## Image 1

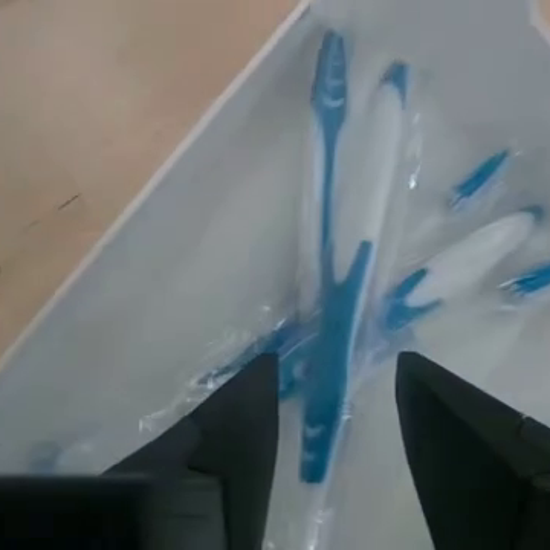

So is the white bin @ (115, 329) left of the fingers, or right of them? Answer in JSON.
{"answer": "left"}
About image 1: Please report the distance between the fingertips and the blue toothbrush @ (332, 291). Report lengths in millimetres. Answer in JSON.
{"answer_mm": 41}
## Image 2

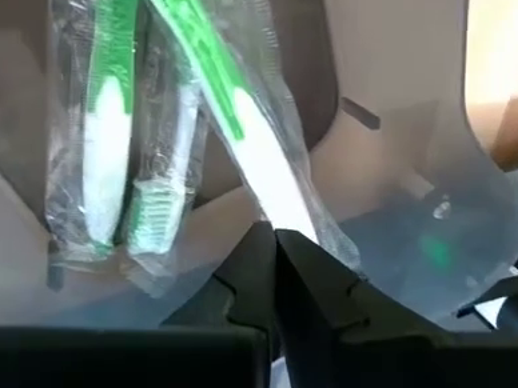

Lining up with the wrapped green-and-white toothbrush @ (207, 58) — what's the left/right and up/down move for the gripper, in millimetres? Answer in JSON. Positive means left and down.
{"left_mm": 18, "down_mm": -41}
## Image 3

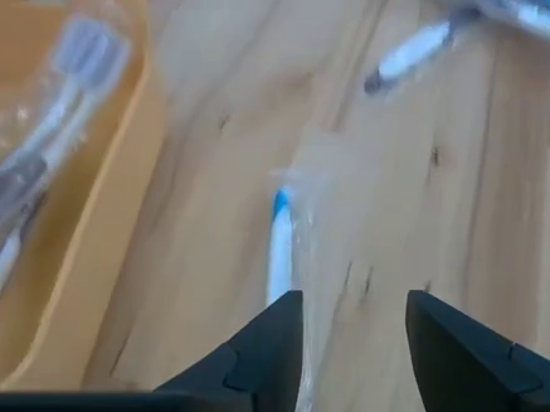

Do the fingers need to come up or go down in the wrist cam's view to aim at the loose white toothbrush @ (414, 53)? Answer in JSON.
{"answer": "up"}
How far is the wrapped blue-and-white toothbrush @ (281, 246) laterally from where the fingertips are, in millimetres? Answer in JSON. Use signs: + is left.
{"left_mm": 31}
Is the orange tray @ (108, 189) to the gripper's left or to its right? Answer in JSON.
{"answer": "left"}
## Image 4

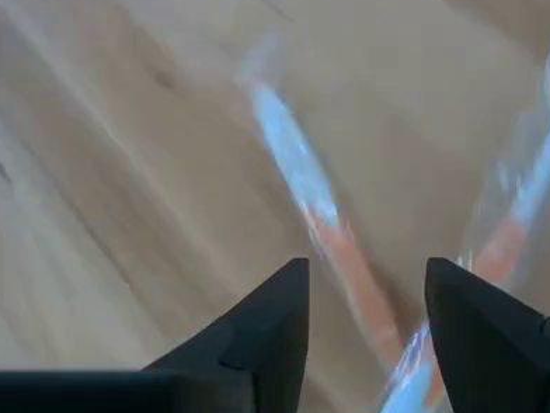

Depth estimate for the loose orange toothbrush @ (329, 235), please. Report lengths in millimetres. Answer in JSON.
{"answer_mm": 157}
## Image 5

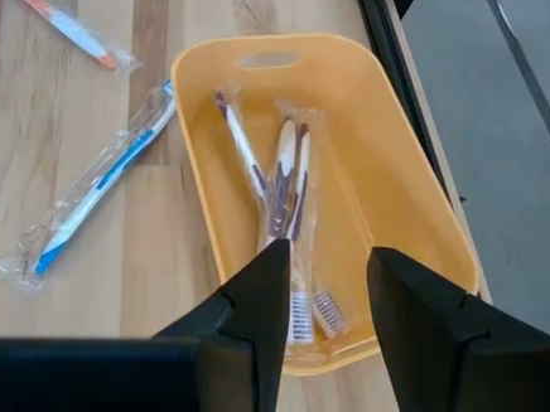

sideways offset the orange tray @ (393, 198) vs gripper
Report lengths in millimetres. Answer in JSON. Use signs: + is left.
{"left_mm": -61}
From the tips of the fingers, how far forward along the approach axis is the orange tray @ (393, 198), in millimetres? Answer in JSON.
{"answer_mm": 174}
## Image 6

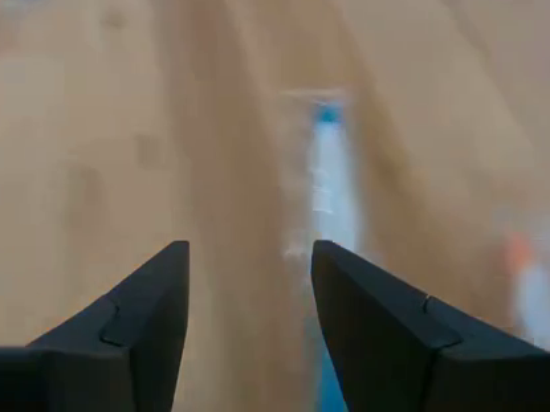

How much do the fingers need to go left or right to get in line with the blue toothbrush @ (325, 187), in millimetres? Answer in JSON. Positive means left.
{"left_mm": -28}
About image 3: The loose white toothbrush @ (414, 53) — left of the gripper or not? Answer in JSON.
{"answer": false}
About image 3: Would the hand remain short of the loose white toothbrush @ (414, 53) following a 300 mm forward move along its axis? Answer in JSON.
{"answer": false}
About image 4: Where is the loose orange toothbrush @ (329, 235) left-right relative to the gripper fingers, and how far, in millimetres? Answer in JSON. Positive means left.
{"left_mm": 12}
